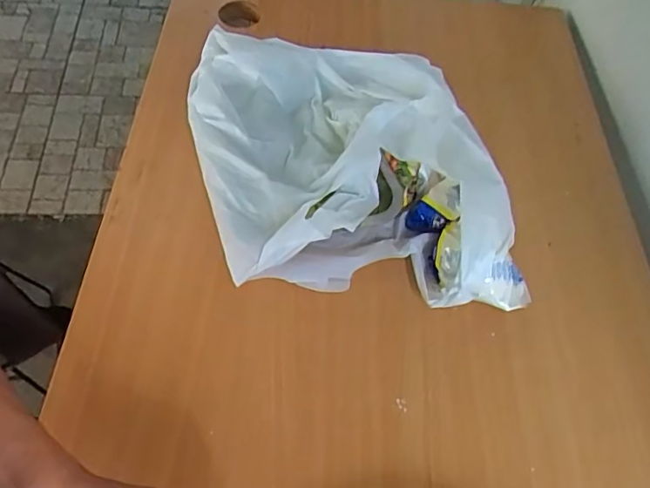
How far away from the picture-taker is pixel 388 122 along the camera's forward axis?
0.600 m

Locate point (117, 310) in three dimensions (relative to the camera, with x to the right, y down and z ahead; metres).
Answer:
(-0.198, 0.063, 0.503)

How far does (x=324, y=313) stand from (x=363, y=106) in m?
0.262

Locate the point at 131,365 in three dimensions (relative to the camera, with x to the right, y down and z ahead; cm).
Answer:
(-17.5, 11.0, 47.7)

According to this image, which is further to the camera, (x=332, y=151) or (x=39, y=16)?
(x=39, y=16)

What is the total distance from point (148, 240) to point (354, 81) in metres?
0.306

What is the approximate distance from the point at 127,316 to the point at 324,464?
226mm

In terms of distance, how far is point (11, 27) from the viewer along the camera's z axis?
217.7cm

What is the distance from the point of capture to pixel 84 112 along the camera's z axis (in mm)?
1901

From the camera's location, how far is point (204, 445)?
45.8 cm

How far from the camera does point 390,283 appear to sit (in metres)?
0.529

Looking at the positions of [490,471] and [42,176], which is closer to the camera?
[490,471]

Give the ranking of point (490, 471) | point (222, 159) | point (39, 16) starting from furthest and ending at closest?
point (39, 16) > point (222, 159) > point (490, 471)

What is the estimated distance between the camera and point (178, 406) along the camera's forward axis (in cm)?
46.9

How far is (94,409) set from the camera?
461 millimetres

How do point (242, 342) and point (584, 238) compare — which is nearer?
point (242, 342)

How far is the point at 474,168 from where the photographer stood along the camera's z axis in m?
0.544

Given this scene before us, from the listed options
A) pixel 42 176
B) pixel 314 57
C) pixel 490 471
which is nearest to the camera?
pixel 490 471

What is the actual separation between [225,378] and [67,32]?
2274 millimetres

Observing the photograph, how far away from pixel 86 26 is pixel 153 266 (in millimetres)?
2139

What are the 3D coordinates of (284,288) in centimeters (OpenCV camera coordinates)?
(-4.0, 4.4, 52.3)

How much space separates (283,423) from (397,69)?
1.368ft

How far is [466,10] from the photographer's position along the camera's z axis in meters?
0.859
